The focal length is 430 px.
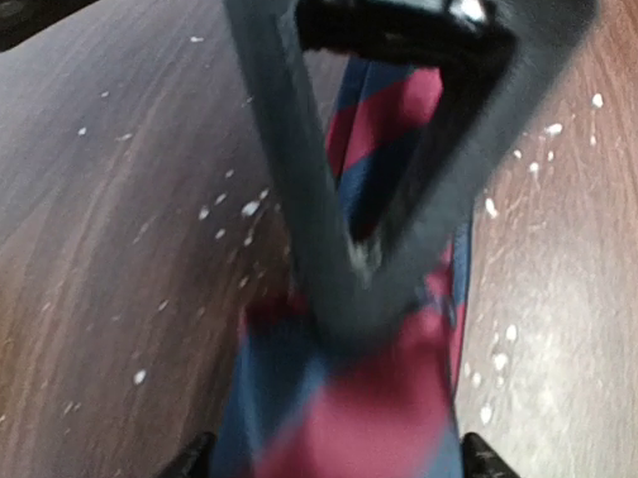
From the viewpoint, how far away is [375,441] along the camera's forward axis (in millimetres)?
71

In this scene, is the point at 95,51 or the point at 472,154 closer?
the point at 472,154

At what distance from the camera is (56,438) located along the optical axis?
103 mm

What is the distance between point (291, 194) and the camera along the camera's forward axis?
6.9 cm

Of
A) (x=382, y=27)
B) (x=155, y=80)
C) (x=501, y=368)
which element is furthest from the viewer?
(x=155, y=80)

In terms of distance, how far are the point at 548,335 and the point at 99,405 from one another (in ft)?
0.429

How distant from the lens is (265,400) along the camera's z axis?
0.256 feet

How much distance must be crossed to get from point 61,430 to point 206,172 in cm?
9.7

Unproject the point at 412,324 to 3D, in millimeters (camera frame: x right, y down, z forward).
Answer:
(18, 17, 82)

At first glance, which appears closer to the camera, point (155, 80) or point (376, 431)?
point (376, 431)

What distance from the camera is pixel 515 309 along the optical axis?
0.110 meters

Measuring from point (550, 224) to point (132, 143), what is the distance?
15.2cm

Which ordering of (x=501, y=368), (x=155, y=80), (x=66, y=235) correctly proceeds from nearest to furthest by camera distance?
(x=501, y=368) < (x=66, y=235) < (x=155, y=80)

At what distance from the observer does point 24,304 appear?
125 millimetres

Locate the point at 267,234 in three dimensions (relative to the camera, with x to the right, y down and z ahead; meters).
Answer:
(-0.015, -0.001, 0.128)

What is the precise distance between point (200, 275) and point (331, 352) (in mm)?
59

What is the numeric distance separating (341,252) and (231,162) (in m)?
0.082

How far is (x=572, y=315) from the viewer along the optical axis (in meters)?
0.107

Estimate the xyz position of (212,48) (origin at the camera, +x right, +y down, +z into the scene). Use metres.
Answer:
(-0.048, -0.085, 0.174)

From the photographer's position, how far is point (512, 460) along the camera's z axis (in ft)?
0.300

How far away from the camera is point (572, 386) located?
9.8 cm

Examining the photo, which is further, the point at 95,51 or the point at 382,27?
the point at 95,51

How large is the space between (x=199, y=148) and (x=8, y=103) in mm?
135
